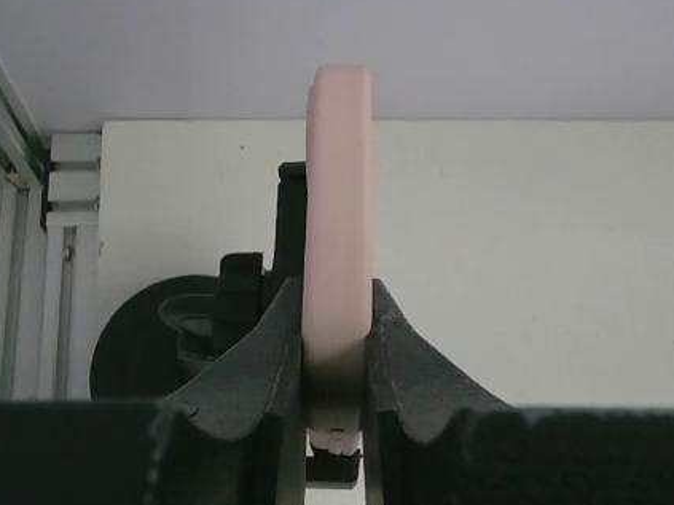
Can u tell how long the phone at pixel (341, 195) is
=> around 78 millimeters
